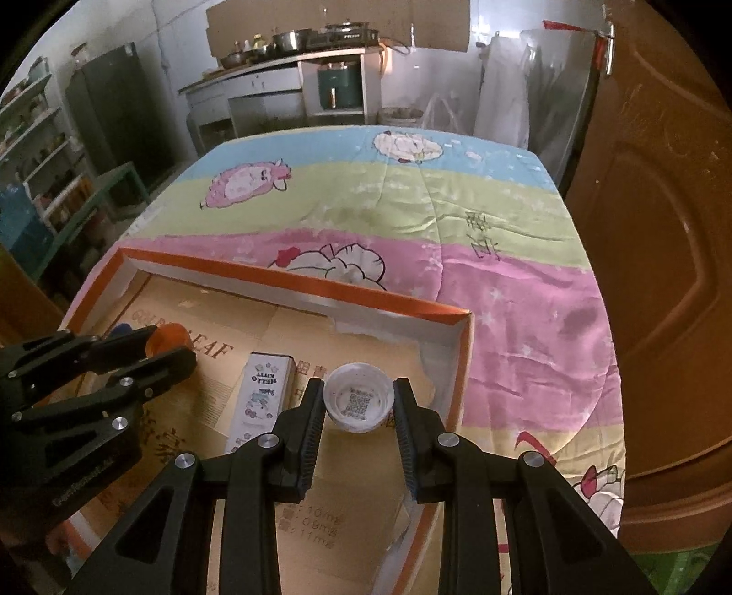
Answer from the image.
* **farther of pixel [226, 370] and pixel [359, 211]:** Pixel [359, 211].
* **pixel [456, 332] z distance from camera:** 5.2 inches.
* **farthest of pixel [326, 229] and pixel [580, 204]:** Pixel [580, 204].
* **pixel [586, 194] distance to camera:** 21.8 inches.
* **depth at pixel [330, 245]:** 8.0 inches.
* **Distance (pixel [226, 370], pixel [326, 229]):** 5.1 inches.
